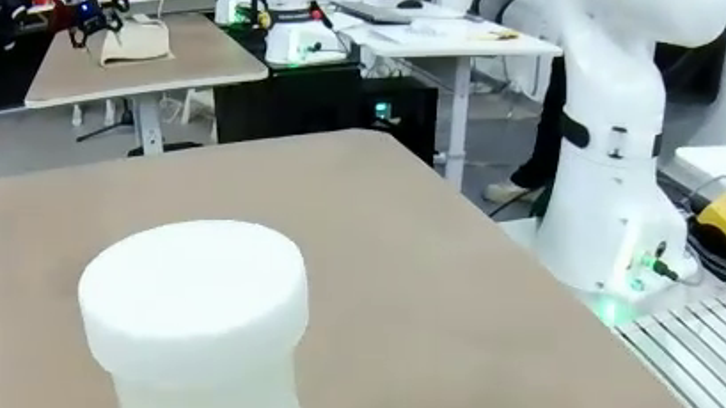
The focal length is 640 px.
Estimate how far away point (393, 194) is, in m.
0.58
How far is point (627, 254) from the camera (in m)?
0.61
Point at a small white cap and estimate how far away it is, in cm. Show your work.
Position in the image: (189, 304)
Endpoints: (83, 319), (305, 287)
Span in pixels = sqrt((305 - 83)**2 + (319 - 287)**2) = 224 px
Physical span ~ 4.8 cm
Depth = focal length * physical span / span in pixels = 640 * 4.8 / 224 = 13.7 cm
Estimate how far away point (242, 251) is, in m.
0.15
